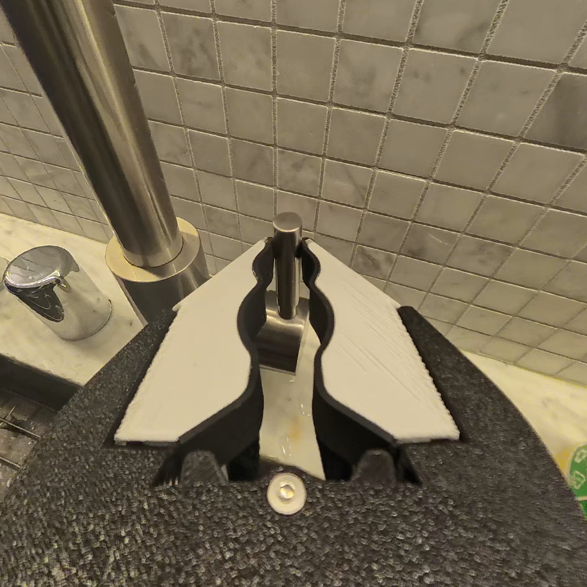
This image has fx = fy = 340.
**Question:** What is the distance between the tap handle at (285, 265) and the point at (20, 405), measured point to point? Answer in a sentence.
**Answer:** It's about 0.417 m.

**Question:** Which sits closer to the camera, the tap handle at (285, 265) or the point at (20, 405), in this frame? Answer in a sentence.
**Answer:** It's the tap handle at (285, 265).

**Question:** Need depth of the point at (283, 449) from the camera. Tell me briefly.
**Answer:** About 0.227 m from the camera.

